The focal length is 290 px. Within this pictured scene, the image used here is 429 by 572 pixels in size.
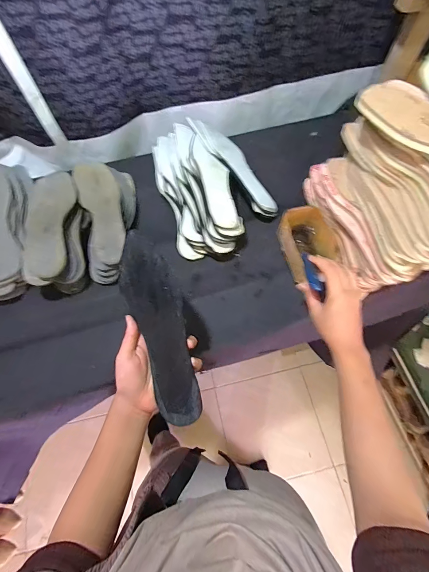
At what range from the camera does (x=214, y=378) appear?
51.51 inches

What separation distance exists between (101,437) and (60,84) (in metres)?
0.705

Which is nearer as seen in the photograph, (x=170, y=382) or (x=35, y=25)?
(x=170, y=382)

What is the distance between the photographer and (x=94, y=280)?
1.711ft

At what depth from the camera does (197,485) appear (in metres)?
0.454

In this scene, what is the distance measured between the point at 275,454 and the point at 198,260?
1048 millimetres

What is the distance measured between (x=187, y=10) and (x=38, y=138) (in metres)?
0.451

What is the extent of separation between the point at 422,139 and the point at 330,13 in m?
0.591

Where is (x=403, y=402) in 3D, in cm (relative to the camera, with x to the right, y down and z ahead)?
(58.9, 36.4, 91.0)

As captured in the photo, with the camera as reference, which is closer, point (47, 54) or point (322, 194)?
point (322, 194)

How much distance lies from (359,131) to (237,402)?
1142mm

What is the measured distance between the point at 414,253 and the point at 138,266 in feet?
1.236

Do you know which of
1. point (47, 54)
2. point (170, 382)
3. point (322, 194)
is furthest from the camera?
point (47, 54)

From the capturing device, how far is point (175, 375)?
364mm

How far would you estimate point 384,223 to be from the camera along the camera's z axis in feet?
1.418

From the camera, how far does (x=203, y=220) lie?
0.528m

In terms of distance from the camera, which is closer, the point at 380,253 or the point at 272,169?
the point at 380,253

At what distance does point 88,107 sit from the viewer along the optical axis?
2.246 feet

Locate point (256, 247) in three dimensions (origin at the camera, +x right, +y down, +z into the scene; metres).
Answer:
(0.082, -0.074, 0.563)

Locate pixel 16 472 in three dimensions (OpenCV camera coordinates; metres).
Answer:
(-0.568, 0.535, 0.836)

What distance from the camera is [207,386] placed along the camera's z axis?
130.2cm

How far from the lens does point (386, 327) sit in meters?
0.742

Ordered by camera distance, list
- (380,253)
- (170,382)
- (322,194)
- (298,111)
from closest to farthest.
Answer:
(170,382)
(380,253)
(322,194)
(298,111)
